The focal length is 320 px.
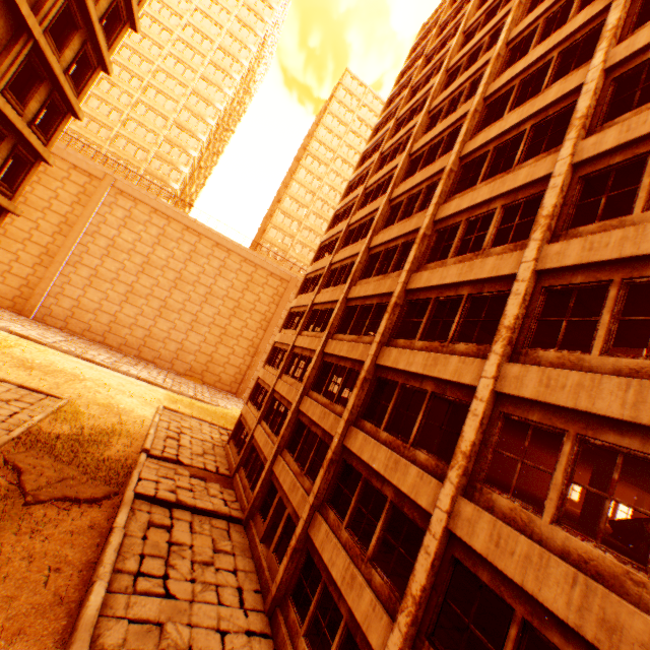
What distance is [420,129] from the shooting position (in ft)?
60.9

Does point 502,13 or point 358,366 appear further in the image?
point 502,13

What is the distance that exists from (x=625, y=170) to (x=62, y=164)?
1922 inches

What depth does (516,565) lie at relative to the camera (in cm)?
535

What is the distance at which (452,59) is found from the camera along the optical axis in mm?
19406

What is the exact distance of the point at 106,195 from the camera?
3812 centimetres

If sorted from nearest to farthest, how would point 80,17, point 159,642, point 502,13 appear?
point 159,642 → point 80,17 → point 502,13

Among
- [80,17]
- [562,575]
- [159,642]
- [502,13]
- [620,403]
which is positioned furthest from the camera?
[502,13]

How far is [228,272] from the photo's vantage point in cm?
4350

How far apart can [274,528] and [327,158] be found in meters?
59.1

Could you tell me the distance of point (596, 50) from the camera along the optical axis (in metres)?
8.98

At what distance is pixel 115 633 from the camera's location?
25.5 ft

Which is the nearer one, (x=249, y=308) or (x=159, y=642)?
(x=159, y=642)

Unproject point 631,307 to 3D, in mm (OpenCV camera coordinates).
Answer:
(7390, -429, 7844)

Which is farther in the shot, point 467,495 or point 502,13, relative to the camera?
point 502,13

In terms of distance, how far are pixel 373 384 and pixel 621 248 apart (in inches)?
297

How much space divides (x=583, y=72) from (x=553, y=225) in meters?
5.19

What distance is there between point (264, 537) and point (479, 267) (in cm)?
1329

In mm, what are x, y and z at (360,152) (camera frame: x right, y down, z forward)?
(6604, -32443, 61250)

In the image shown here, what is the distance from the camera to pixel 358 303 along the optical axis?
15625mm

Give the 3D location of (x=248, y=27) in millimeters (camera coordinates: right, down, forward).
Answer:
(-12578, -48731, 53312)

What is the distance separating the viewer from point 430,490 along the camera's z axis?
740 centimetres

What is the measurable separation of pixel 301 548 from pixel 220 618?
9.26 ft
